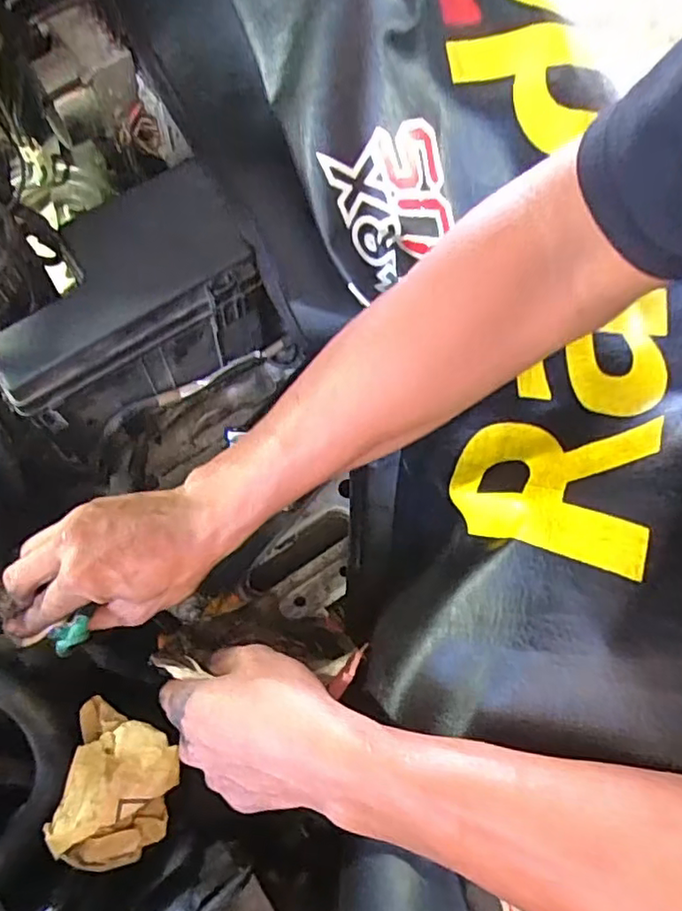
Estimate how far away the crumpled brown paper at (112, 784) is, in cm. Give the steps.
Edge pixels: (139, 721), (92, 871)
Physical size ≈ 10.3 cm
Size in the image = √((139 - 92)² + (871 - 721)²) = 157 px
Focal length ≈ 590 px
Distance = focal length · physical size / size in the image = 590 · 10.3 / 157 = 38.7 cm
